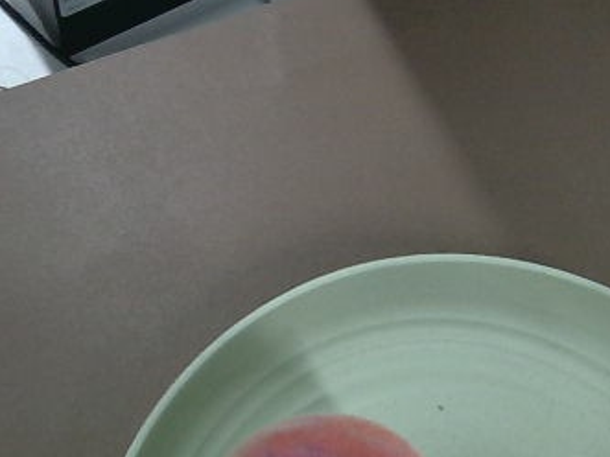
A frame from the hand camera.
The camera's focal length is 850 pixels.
**Give the depth of point <507, 253> relative to the camera.**
It's 0.32 m away.

**Estimate depth: point <286, 398>.**
Point <286, 398> sits about 0.28 m away.

**How much distance lies between point <271, 260> and point <288, 354>, point to point?**
That's roughly 0.04 m.

